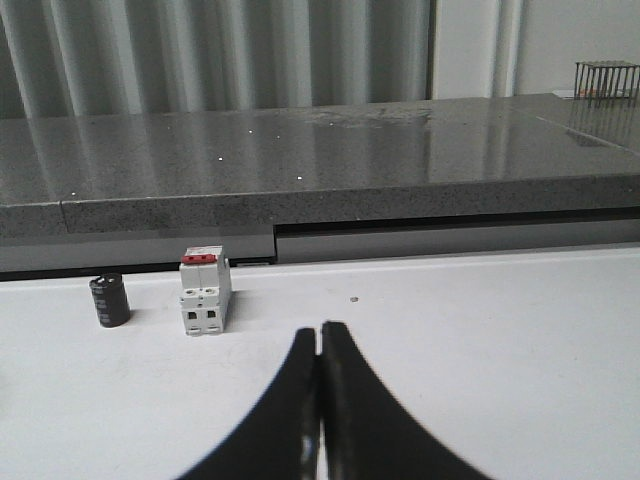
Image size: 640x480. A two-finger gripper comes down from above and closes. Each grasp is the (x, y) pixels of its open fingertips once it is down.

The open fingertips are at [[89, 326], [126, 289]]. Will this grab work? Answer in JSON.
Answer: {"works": true}

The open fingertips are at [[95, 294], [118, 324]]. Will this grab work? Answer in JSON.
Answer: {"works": true}

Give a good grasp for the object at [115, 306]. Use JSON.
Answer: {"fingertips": [[83, 314], [139, 299]]}

